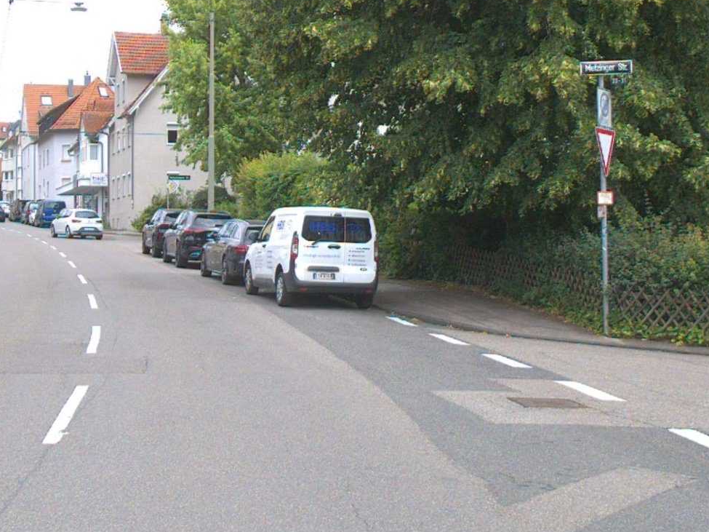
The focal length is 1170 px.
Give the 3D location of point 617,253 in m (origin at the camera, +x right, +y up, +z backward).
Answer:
(4.25, 0.21, -19.52)

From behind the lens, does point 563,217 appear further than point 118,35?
No

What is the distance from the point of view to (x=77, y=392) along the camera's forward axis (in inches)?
414

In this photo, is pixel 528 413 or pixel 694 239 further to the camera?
pixel 694 239

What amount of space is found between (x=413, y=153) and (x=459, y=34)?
11.8 feet

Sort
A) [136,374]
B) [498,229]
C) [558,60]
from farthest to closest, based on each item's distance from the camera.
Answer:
[498,229] → [558,60] → [136,374]

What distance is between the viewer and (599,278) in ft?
64.6

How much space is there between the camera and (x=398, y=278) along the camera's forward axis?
28190 millimetres

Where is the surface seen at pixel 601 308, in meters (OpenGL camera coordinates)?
(4.03, -0.65, -19.76)

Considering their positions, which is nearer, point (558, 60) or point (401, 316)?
point (558, 60)

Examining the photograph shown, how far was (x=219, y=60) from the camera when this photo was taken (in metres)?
59.8

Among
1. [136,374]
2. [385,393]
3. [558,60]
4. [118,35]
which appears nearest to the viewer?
[385,393]

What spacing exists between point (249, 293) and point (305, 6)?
19.2 ft

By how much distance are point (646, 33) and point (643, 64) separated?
7.00 ft

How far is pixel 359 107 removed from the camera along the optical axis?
22.5 metres

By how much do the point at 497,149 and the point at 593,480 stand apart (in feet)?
45.9

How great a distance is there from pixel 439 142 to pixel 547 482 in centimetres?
1488

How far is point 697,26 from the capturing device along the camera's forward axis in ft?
75.4

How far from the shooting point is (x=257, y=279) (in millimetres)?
23944

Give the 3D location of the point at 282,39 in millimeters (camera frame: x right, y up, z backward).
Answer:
(-1491, 4457, -24094)

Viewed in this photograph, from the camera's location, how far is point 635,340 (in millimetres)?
18598

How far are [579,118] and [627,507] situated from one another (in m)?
14.2

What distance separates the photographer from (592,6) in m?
20.6
